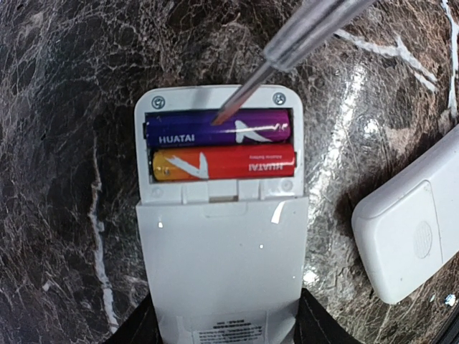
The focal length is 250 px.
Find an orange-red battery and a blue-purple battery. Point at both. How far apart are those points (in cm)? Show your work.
Orange-red battery: at (260, 160), depth: about 7.3 cm
Blue-purple battery: at (174, 128), depth: about 7.1 cm
Difference in the image plane: about 2.7 cm
Depth difference = 7.3 - 7.1 = 0.2 cm
Total distance = sqrt(difference in the image plane^2 + depth difference^2) = sqrt(2.7^2 + 0.2^2) = 2.7 cm
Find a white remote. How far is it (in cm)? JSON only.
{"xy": [405, 226], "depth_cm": 7.3}
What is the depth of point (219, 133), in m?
0.07
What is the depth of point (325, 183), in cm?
8.9
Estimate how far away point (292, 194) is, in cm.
7.5
